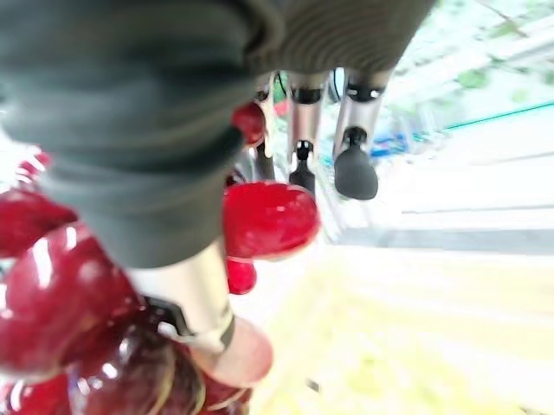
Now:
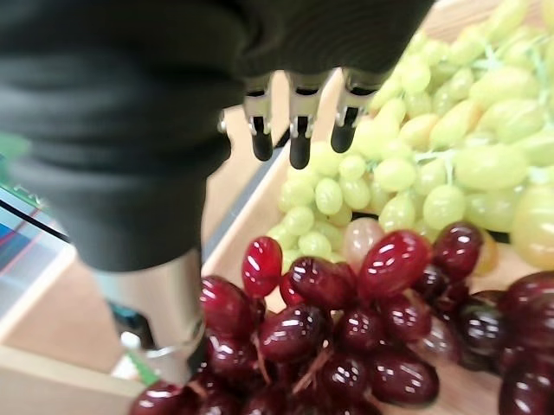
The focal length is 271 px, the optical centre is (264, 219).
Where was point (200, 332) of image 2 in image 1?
on the gripper
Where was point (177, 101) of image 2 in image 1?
on the gripper
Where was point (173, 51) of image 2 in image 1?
on the gripper
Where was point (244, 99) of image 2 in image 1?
on the gripper
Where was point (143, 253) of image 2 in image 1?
on the gripper
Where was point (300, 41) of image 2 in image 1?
on the gripper
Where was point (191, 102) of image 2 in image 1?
on the gripper
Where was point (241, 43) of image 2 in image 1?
on the gripper
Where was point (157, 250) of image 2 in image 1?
on the gripper
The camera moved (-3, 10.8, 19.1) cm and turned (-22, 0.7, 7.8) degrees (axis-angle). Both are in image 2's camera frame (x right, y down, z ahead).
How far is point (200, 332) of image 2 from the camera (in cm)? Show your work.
Same point in image 1: it moves with the camera, so can't triangulate
Estimated depth ≈ 9.3 cm
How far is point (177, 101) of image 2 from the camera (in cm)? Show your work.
Same point in image 1: it moves with the camera, so can't triangulate
Estimated depth ≈ 5.2 cm
